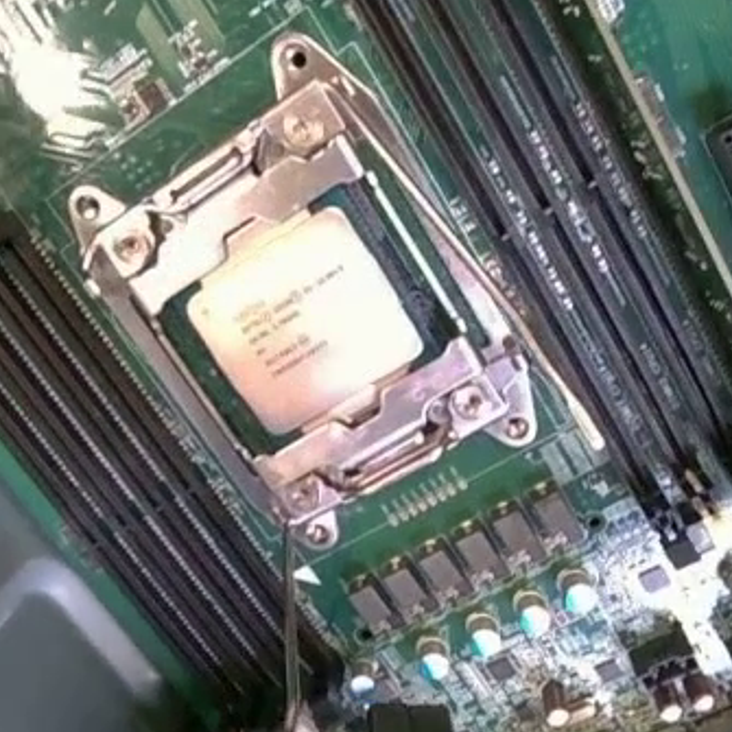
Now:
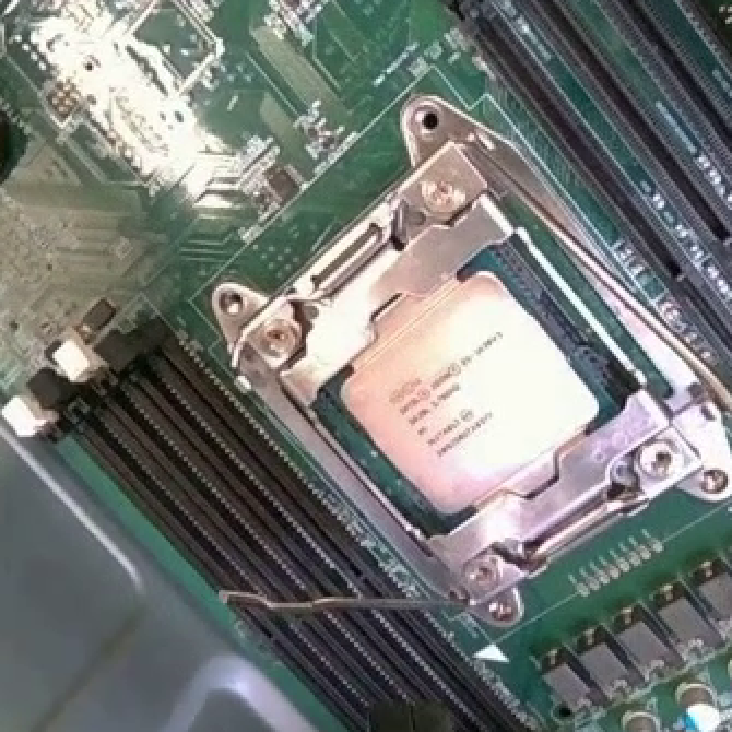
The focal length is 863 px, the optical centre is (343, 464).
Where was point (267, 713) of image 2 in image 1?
[82, 619]
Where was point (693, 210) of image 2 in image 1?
[522, 179]
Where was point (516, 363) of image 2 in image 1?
[353, 297]
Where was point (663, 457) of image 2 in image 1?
[474, 400]
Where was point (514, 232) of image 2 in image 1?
[364, 175]
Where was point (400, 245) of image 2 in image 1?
[259, 172]
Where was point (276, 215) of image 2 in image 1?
[142, 126]
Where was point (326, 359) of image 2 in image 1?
[177, 273]
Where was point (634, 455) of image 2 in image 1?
[450, 396]
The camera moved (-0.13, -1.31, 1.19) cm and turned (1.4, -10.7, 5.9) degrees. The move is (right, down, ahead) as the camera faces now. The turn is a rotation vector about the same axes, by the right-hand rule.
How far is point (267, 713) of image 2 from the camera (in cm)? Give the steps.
Same point in image 1: (82, 619)
Lens distortion: small
Corrected for the turn = (82, 619) rotated by (-1.4, 10.7, -5.9) degrees = (267, 652)
Parallax in y = 652 - 713 = -61 px
Pixels from centre = 652 - 464 = 188 px
Depth = (focal length * move down - pixels from centre * move ahead) / parallax = (863 * (-1.31) - 188 * 1.19) / (-61) = (-1130.53 - 223.72) / (-61) = -1354.25 / (-61) = 22.2 cm
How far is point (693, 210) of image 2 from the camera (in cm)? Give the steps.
Same point in image 1: (522, 179)
Lens distortion: small
Corrected for the turn = (522, 179) rotated by (-1.4, 10.7, -5.9) degrees = (665, 161)
Parallax in y = 161 - 210 = -49 px
Pixels from centre = 161 - 464 = -303 px
Depth = (focal length * move down - pixels from centre * move ahead) / parallax = (863 * (-1.31) - (-303) * 1.19) / (-49) = (-1130.53 - (-360.57)) / (-49) = -769.96 / (-49) = 15.7 cm
